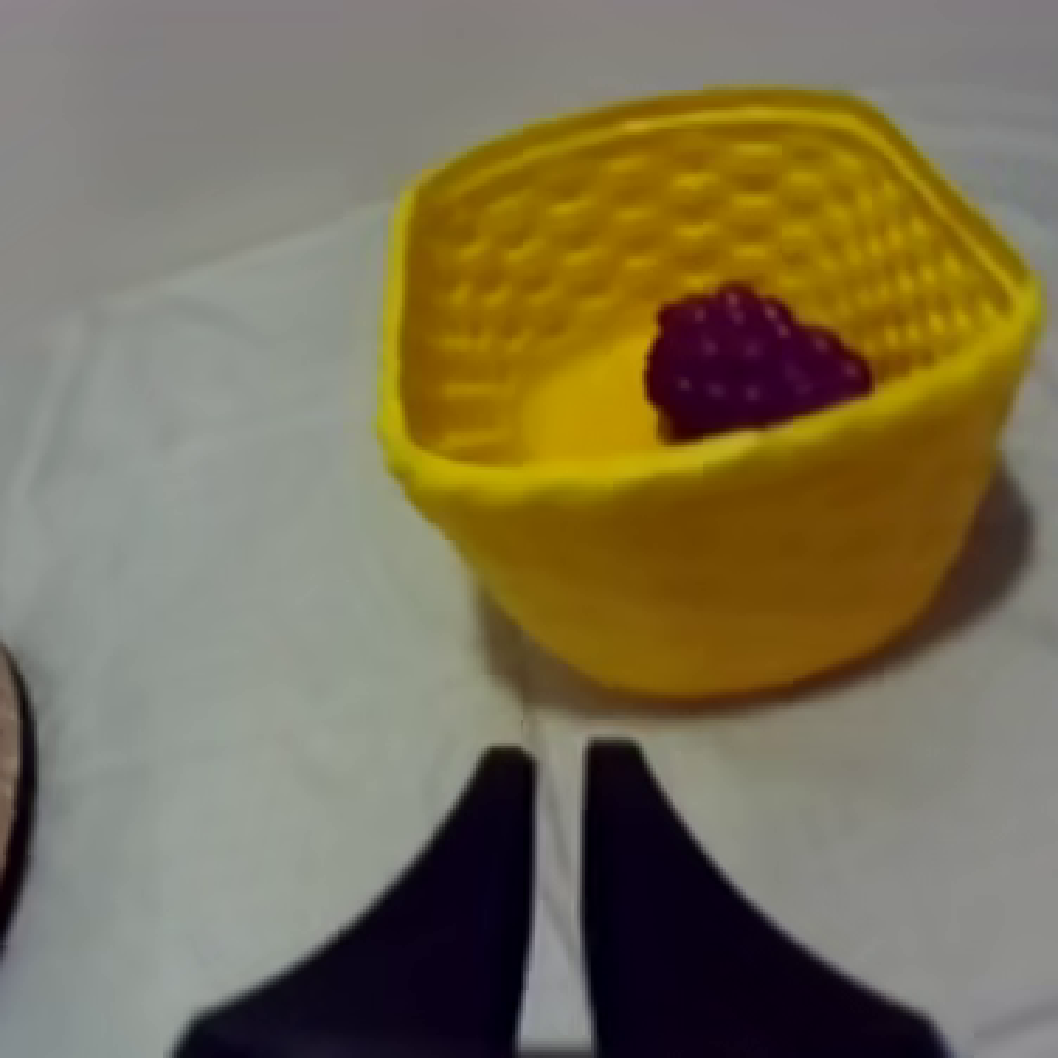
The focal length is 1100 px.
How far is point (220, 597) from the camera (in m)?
0.40
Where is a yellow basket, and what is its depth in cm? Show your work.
Location: (716, 564)
Edge pixels: (384, 393), (1011, 393)
Span in pixels = 1011 − 384 = 627 px
True span ≈ 16.2 cm
Distance = focal length × true span ÷ span in pixels = 1100 × 16.2 ÷ 627 = 28.4 cm
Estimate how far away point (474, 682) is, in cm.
34.7
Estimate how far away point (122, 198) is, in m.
0.59
